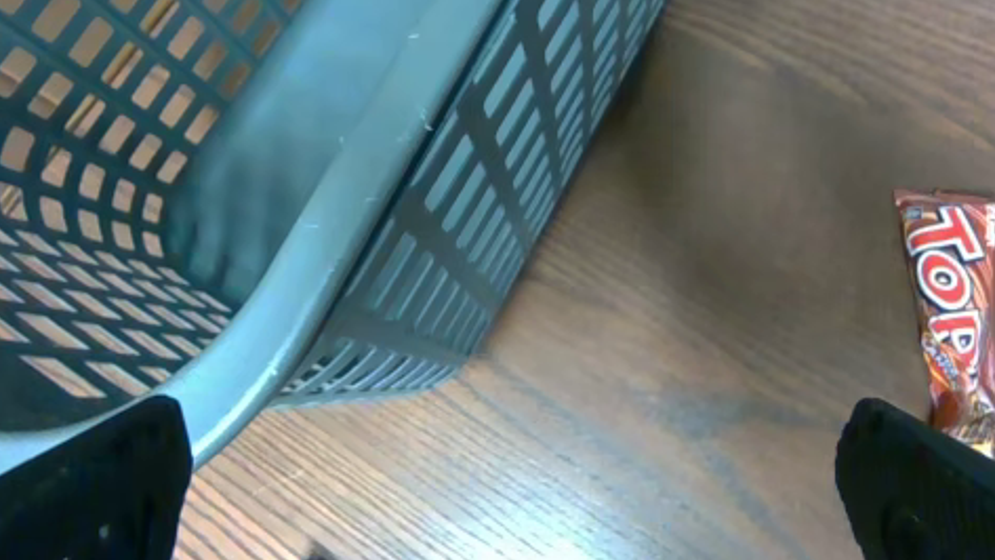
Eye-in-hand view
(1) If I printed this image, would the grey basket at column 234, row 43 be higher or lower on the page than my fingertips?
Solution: In the image, the grey basket at column 234, row 43 appears higher than the fingertips.
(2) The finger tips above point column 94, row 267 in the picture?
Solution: No.
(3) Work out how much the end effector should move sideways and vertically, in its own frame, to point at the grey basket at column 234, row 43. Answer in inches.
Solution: Move the gripper 7.0 inches to the left and 1.4 inches down.
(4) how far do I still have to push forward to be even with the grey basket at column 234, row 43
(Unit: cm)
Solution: About 37.0 centimeters along the axis.
